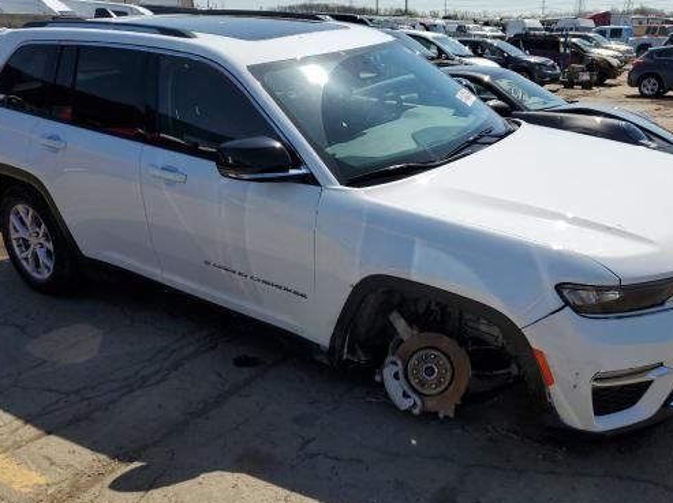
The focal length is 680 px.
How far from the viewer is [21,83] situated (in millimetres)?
4473

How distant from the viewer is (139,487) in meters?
2.87

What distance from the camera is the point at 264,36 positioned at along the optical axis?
3716mm

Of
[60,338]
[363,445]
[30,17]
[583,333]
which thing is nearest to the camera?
[583,333]

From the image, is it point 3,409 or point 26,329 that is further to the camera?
point 26,329

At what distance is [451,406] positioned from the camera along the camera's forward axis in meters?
3.16

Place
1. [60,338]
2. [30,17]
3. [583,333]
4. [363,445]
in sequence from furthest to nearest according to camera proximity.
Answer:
[30,17], [60,338], [363,445], [583,333]

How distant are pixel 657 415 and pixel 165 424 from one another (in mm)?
2189

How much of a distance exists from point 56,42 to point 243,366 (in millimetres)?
2332

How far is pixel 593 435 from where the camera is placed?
2.71m

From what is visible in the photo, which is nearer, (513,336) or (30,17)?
(513,336)

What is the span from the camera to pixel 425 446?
3.06 metres

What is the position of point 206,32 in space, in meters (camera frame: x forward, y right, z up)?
(3.77, -0.72, 1.22)

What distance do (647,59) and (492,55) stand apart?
441 centimetres

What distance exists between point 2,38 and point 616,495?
179 inches

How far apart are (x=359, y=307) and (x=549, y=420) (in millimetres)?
923

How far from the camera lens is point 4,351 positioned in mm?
4066

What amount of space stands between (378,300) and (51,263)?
8.47ft

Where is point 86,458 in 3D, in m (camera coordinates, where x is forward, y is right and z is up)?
(3.08, -1.10, -0.91)

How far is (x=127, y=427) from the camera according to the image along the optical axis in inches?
130

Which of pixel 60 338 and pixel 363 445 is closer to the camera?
pixel 363 445

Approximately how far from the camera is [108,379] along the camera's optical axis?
3733 mm

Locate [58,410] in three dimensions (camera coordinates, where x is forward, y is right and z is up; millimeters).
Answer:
(3447, -1370, -785)
